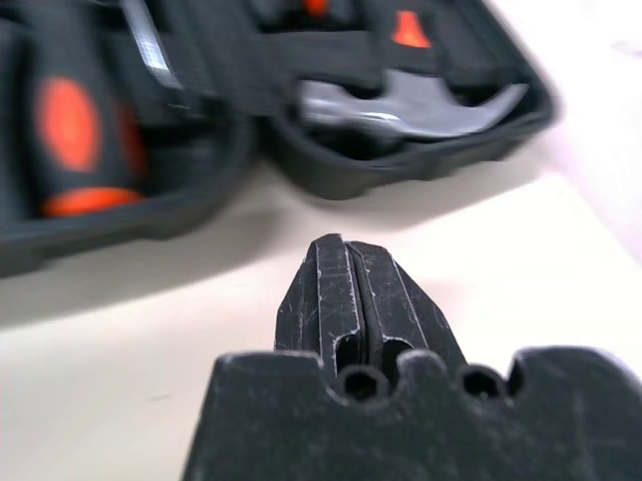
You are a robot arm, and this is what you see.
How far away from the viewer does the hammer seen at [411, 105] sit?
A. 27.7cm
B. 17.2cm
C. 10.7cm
B

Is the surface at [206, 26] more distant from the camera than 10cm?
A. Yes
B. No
A

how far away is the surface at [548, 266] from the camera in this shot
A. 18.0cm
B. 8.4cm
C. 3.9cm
A

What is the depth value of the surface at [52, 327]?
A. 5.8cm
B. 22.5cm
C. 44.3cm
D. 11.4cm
D

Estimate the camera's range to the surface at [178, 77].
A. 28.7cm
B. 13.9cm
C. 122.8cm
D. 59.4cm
B

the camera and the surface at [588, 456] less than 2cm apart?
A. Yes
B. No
B

